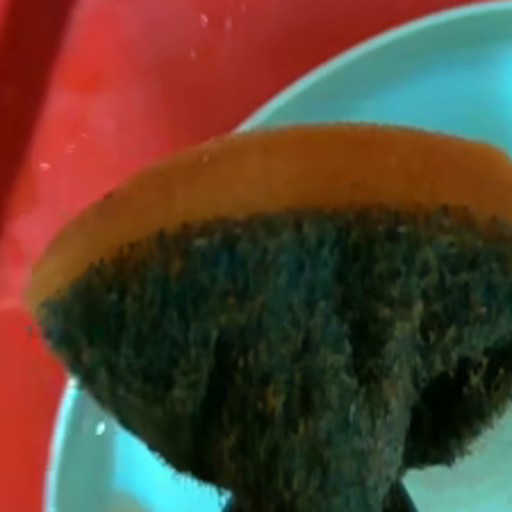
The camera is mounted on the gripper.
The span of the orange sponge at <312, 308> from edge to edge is 4 cm.
